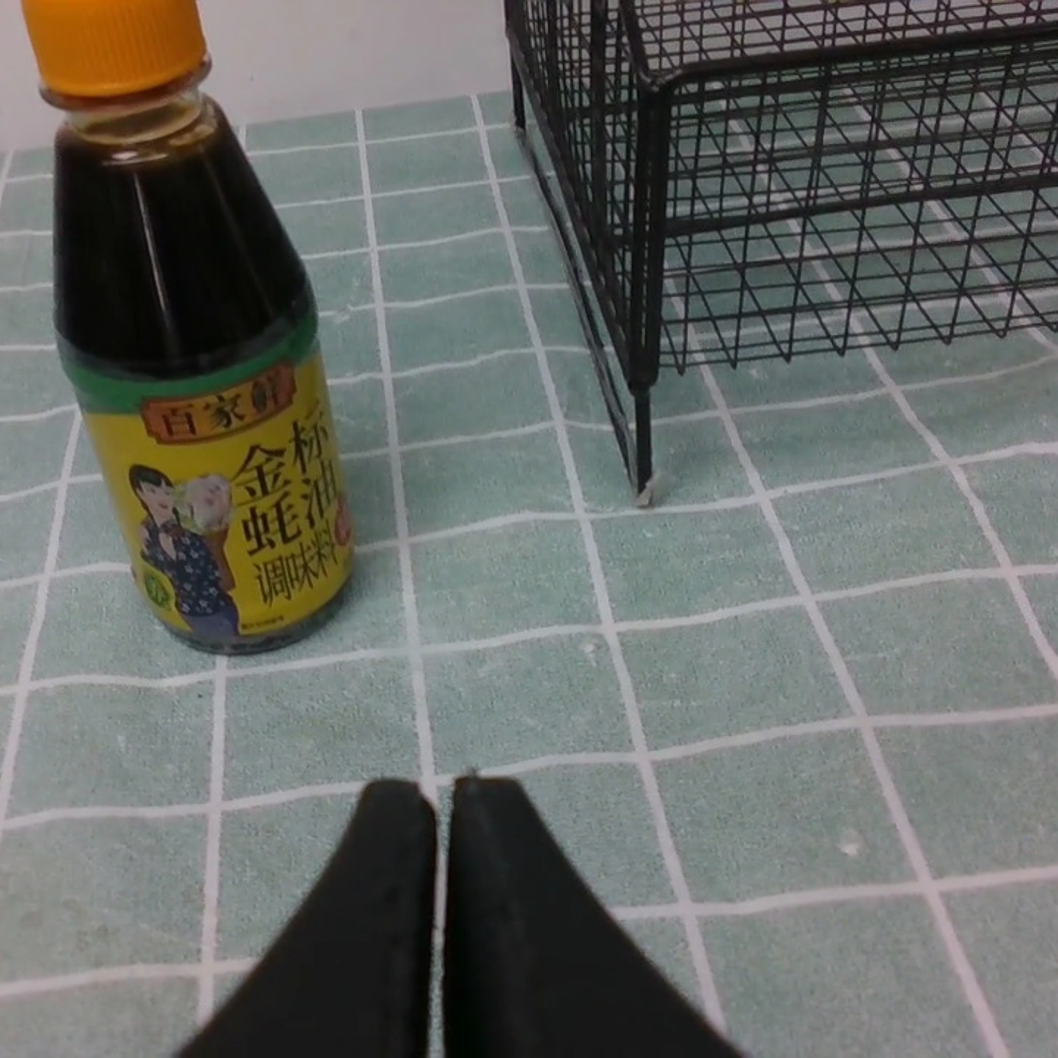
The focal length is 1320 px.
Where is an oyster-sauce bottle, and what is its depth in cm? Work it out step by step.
Location: (207, 382)
Opposite edges: (58, 339), (315, 298)
Span in the image = √((315 - 58)² + (339 - 298)²) = 260 px
Physical span ≈ 5.3 cm
Distance = focal length · physical span / span in the image = 1320 · 5.3 / 260 = 26.9 cm
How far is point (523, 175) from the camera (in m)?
0.50
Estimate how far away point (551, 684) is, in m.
0.31
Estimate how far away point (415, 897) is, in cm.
9.2
